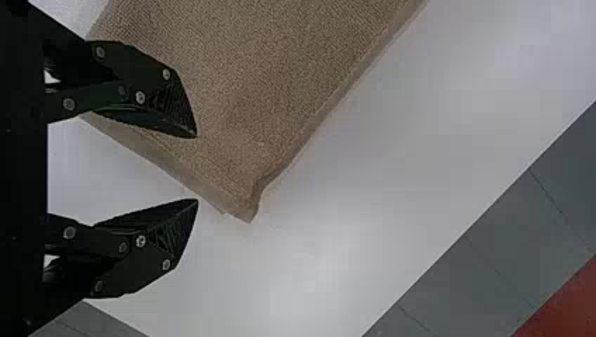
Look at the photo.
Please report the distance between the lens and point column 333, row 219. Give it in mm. 288 mm
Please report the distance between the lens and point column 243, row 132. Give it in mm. 247 mm
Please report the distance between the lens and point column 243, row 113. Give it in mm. 242 mm
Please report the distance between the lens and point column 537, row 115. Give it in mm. 301 mm
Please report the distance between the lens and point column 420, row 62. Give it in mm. 265 mm
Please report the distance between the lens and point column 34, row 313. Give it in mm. 98 mm
